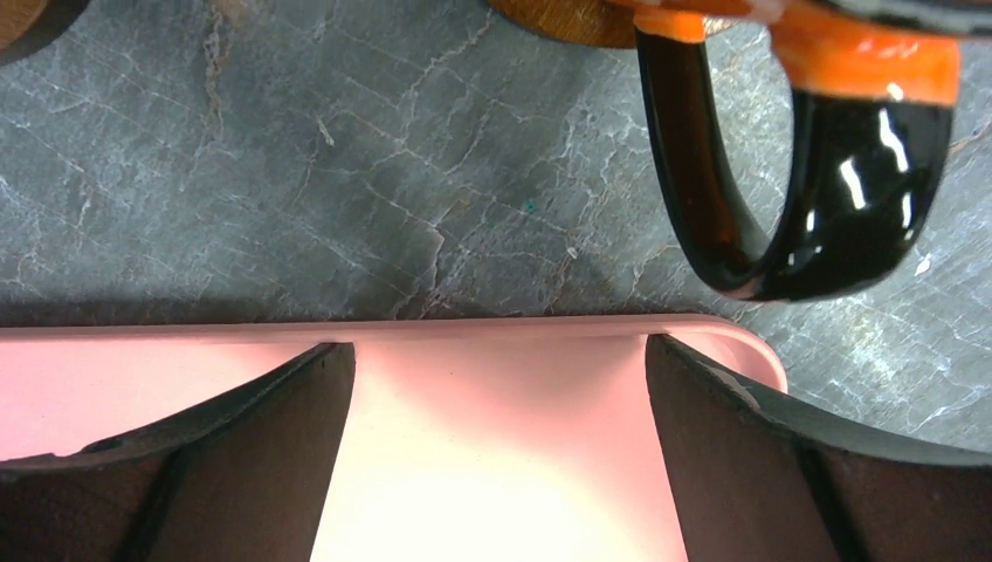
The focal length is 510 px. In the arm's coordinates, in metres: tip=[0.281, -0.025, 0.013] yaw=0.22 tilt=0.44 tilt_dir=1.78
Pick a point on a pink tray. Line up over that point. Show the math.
Pink tray: at (503, 351)
Going straight down, the gripper lands at: (497, 340)
Error right in the image ≈ 0.002 m
Error up in the image ≈ -0.006 m
Image right, in the arm's axes = (cos(yaw), sin(yaw)) = (cos(0.22), sin(0.22)) = (0.976, 0.218)
Image up, in the arm's axes = (-sin(yaw), cos(yaw)) = (-0.218, 0.976)
Move = error right * image right + error up * image up = 0.002 * (0.976, 0.218) + (-0.006) * (-0.218, 0.976) = (0.003, -0.005) m
New position = tip + move = (0.281, -0.025) + (0.003, -0.005) = (0.284, -0.030) m
Length of the move = sqrt(0.003^2 + (-0.005)^2) = 0.006 m
Lined up before moving (within 0.02 m)? 0.006 < 0.02, so yes
